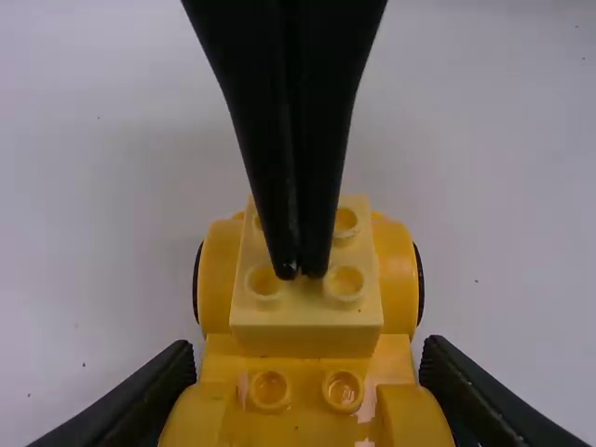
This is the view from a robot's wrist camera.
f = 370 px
[INFO] lens-to-pale yellow block at pixel (307, 314) distance: 7.2 cm
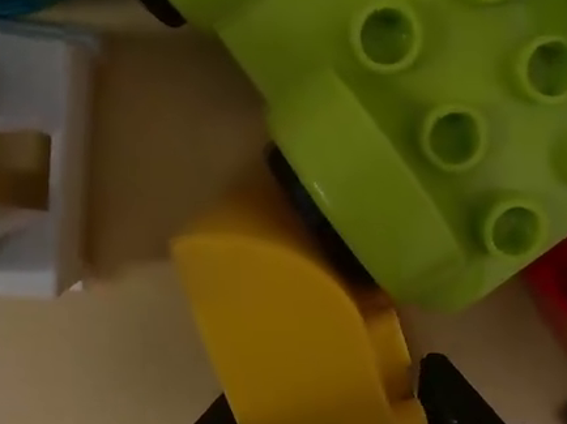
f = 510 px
[INFO] lens-to-point (9, 60) distance: 7.8 cm
